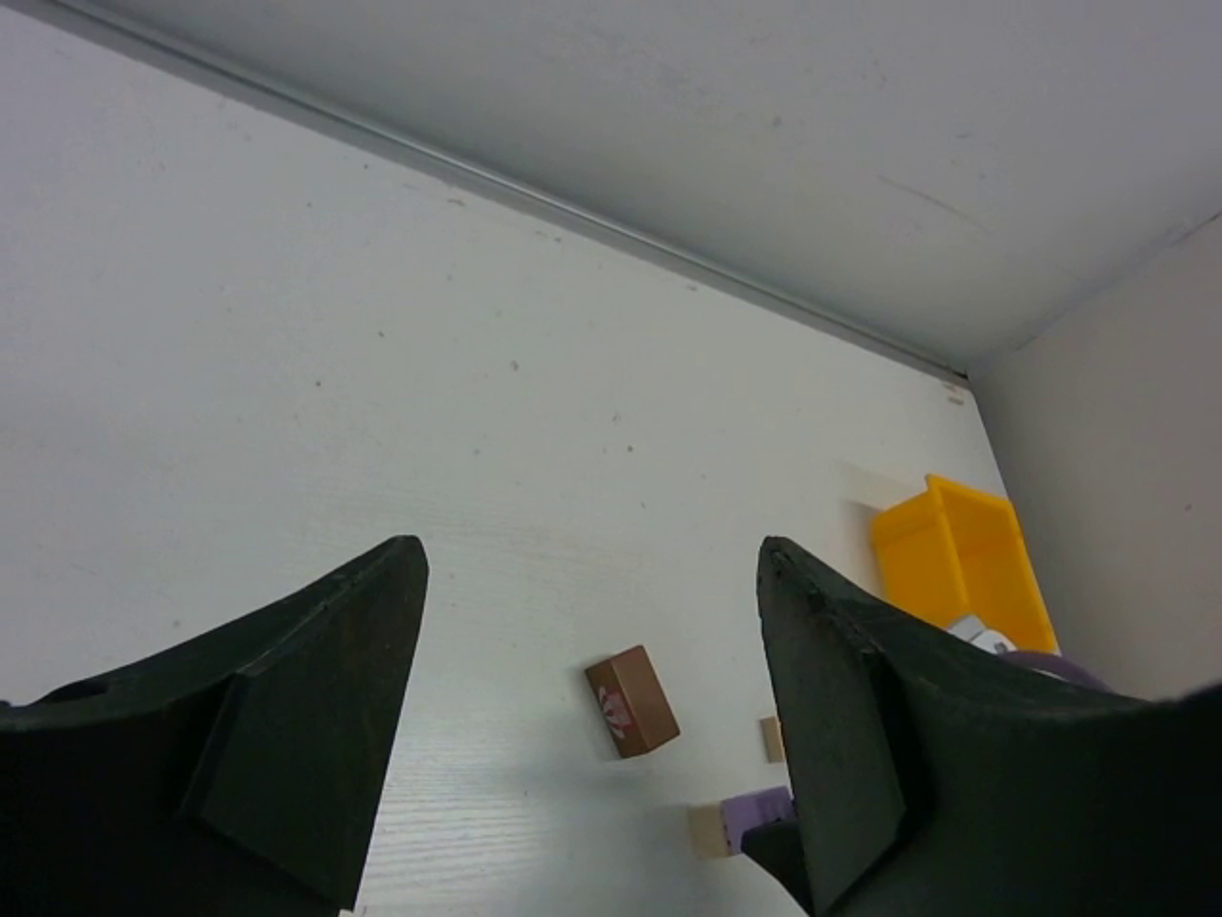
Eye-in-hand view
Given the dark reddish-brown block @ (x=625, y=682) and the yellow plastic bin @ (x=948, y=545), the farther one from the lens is the yellow plastic bin.
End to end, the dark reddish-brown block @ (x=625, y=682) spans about 5.5 centimetres.
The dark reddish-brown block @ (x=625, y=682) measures 3.7 centimetres across.
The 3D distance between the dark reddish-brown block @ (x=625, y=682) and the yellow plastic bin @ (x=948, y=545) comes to 30.9 centimetres.
